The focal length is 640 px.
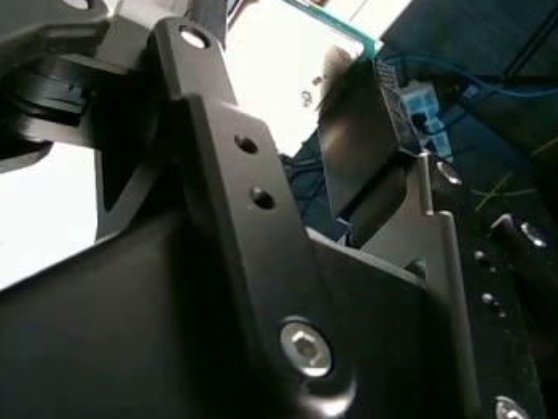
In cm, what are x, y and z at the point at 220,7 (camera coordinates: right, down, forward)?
(-1.2, -4.3, 13.3)

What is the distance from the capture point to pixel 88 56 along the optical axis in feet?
0.34

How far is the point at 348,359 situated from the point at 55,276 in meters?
0.03

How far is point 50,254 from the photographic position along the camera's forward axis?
0.47 meters

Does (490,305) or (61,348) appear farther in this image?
(490,305)

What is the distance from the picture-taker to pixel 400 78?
135.8cm

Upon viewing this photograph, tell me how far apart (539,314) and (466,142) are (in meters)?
1.40

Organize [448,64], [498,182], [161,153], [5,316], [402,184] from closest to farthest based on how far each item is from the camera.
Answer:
[5,316]
[161,153]
[402,184]
[448,64]
[498,182]

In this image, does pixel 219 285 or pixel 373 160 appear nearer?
pixel 219 285

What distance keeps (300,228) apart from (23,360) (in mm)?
39

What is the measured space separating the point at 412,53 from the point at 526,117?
0.32m

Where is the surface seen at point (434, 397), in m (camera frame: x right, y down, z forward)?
(0.021, 0.025, 0.086)

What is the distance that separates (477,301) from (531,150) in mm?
1511

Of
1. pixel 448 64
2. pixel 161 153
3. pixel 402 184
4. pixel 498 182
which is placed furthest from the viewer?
pixel 498 182

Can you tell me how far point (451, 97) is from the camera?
4.515 feet

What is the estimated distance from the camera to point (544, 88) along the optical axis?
1.29 metres

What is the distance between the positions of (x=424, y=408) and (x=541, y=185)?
62.20 inches

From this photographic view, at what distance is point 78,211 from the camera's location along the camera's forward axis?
443mm

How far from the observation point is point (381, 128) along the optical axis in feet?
0.47

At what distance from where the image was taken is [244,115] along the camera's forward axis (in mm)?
98

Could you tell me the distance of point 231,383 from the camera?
0.223ft

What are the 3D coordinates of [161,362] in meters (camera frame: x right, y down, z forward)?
(-0.013, 0.017, 0.068)
